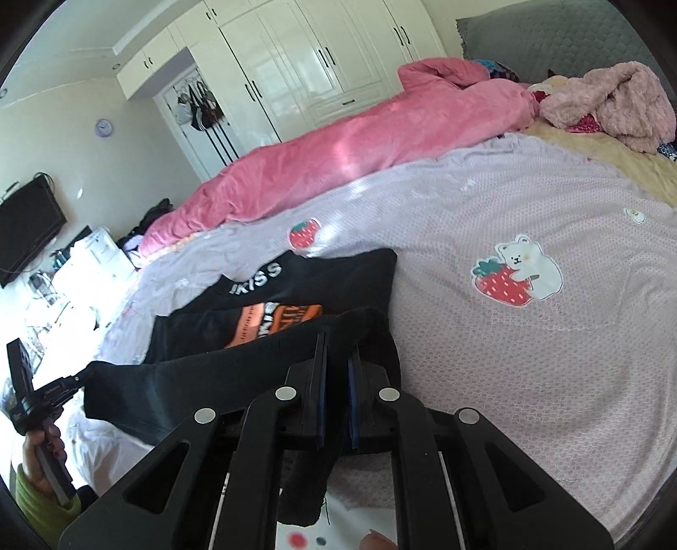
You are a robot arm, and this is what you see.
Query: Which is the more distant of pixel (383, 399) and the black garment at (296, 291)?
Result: The black garment at (296, 291).
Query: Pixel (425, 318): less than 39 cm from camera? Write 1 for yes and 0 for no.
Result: 1
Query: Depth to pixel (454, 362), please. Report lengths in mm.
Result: Roughly 173 mm.
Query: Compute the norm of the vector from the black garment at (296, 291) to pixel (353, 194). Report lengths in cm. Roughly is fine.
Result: Roughly 25 cm.
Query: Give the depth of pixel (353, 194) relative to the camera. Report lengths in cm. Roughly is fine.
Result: Roughly 46 cm.
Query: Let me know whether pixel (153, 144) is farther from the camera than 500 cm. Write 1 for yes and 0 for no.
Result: 0
